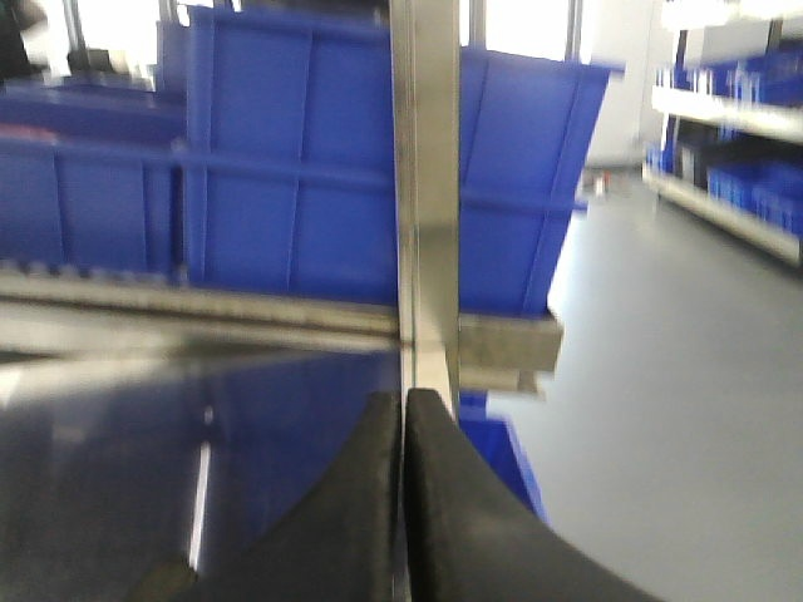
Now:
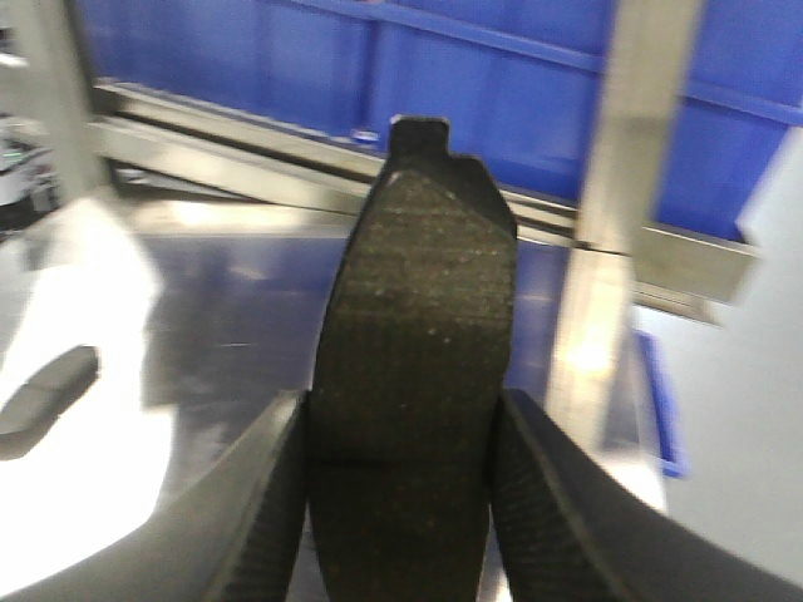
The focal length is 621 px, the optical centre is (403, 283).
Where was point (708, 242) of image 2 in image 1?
[519, 324]
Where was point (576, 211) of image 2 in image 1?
[397, 314]
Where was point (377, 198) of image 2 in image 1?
moved
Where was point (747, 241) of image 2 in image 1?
[556, 319]
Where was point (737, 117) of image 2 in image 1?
[516, 212]
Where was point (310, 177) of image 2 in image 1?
[122, 326]
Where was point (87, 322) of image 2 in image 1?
out of view
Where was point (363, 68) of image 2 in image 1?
[170, 211]
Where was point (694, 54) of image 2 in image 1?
[467, 164]
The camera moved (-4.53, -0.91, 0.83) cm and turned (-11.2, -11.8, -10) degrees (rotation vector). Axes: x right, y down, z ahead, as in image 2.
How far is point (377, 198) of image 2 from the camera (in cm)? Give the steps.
In image 1: it moved, so can't triangulate
Depth by eye: about 11.2 cm
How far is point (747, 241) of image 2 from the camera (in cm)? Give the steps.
In image 1: (556, 319)
Lens distortion: small
With the camera's turn undone = (556, 319) rotated by (11.2, 11.8, 10) degrees = (703, 235)
Shift in x = 703 - 747 = -44 px
Pixels from centre = 703 - 403 = 300 px
Depth = (focal length * move right - pixels from centre * move ahead) / shift = (621 * (-4.53) - 300 * 0.83) / (-44) = (-2813.13 - 249) / (-44) = -3062.13 / (-44) = 69.6 cm
